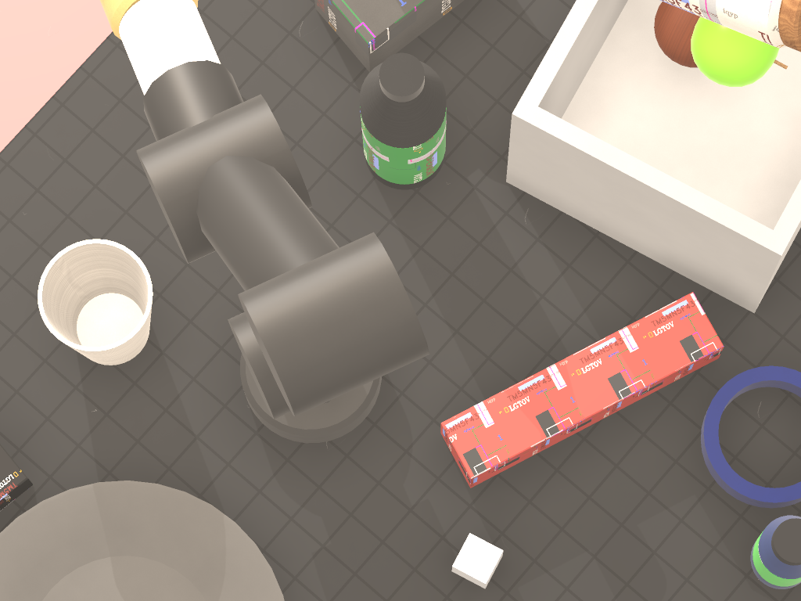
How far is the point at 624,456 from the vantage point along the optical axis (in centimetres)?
207.3

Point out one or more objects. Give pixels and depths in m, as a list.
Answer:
- cube (477, 560): 2.031 m
- box (581, 390): 2.042 m

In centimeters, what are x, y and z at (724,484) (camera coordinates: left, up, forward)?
(-22.5, -12.7, 204.9)

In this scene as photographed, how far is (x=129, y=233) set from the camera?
6.933 feet

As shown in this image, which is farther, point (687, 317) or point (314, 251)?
point (687, 317)

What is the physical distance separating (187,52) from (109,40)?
0.37m

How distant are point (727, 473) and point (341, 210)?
332 mm

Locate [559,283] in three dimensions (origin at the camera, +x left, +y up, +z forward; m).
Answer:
(-0.113, 0.012, 2.101)

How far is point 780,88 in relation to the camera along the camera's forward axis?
83.80 inches

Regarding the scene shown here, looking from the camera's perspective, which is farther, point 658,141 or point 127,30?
point 658,141

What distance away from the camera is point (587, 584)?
205.3cm

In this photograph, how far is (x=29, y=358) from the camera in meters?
2.09

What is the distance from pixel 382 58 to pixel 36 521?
41.3 cm

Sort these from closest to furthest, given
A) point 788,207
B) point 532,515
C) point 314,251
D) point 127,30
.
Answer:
1. point 314,251
2. point 127,30
3. point 788,207
4. point 532,515

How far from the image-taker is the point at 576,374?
2.04 meters

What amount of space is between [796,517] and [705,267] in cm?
18.6

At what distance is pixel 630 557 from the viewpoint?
205.7cm

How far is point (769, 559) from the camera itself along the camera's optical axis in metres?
1.99
